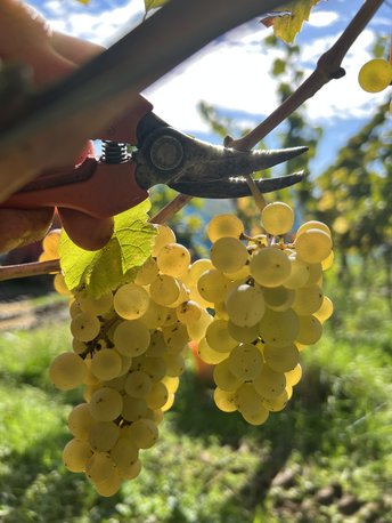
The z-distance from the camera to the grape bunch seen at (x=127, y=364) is 44 centimeters.
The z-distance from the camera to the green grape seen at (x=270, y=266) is 39 centimeters.
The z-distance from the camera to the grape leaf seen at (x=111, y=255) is 41 centimeters.
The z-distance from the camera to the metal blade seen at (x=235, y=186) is 41 centimeters.
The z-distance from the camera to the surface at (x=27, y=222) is 37 centimeters.
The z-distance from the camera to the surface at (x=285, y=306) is 40 centimeters.
